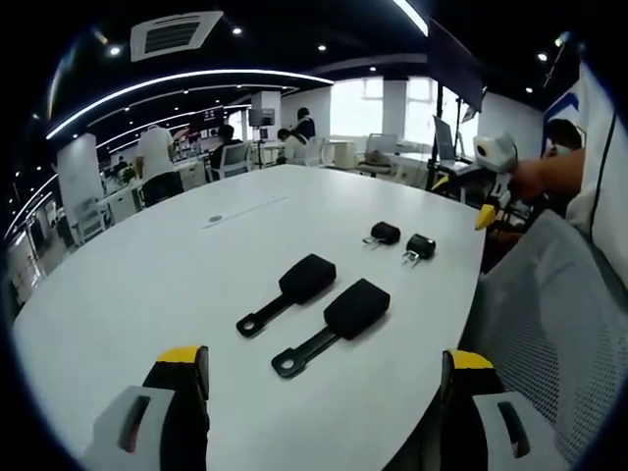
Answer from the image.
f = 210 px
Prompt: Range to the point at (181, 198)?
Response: Approximately 0.70 metres

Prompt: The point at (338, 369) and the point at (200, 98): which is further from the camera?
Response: The point at (200, 98)

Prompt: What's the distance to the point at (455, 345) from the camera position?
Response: Approximately 0.20 metres

